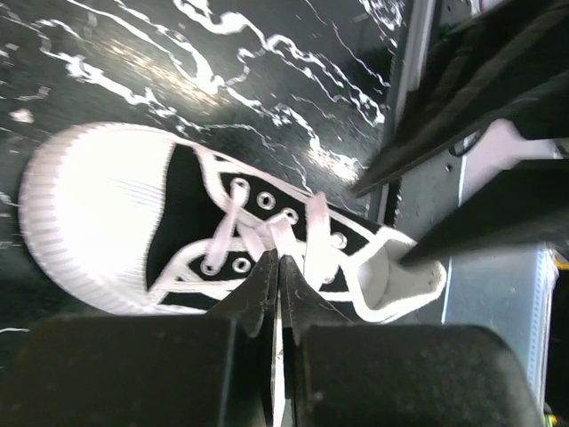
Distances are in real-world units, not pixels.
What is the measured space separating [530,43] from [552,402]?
2.854ft

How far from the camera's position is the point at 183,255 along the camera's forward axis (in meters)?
0.16

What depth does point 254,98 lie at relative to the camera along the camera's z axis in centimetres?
24.1

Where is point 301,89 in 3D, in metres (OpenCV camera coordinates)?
(0.012, -0.099, 0.269)

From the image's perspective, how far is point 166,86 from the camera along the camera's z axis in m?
0.20

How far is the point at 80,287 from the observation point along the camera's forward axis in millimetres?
147

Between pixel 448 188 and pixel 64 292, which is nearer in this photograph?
pixel 64 292

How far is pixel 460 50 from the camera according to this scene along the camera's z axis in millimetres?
131

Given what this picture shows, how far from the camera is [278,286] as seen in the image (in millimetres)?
106

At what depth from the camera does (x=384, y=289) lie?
0.27 meters

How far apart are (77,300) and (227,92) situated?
5.92 inches

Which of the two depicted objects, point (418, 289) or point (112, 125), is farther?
point (418, 289)

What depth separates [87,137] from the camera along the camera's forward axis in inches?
5.53

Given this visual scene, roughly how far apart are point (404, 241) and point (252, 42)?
0.17 m

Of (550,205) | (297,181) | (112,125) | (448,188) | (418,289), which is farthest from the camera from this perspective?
(448,188)

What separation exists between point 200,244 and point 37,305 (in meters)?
0.08

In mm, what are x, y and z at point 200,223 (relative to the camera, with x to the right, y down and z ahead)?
(-41, 3, 167)

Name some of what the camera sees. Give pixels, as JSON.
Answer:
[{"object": "laces", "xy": [224, 222]}]
